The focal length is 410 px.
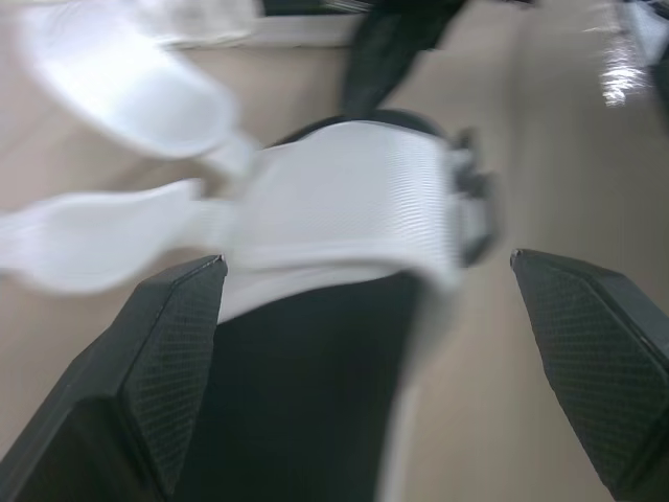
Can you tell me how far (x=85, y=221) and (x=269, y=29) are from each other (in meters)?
0.228

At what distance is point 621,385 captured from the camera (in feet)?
0.208

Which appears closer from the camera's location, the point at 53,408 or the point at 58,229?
the point at 53,408

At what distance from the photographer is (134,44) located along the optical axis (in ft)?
0.558

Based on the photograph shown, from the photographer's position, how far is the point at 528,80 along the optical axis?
0.303 metres

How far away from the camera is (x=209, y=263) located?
89 millimetres

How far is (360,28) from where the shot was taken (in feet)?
0.700

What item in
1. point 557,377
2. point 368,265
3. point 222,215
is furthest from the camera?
point 222,215

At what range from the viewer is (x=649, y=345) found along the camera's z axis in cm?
5.9

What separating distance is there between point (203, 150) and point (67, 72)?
54mm

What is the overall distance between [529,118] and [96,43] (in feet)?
0.817

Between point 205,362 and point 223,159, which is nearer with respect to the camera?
point 205,362

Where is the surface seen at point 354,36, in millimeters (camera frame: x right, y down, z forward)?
(10, -110, 213)

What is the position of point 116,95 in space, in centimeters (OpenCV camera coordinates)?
(-8.5, -5.9, 15.9)

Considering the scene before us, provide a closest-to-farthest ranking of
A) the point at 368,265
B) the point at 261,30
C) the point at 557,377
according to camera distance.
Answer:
the point at 557,377 → the point at 368,265 → the point at 261,30

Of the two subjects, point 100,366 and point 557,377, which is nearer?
point 100,366

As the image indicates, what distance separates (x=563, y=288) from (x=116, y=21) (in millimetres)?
187

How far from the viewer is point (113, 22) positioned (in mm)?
165

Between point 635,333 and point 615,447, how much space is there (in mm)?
20

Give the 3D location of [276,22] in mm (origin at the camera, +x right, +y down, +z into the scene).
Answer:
(-45, -172, 313)

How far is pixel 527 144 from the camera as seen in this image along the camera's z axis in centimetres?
25.5

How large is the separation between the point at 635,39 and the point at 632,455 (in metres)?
0.403

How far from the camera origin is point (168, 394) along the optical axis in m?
0.066
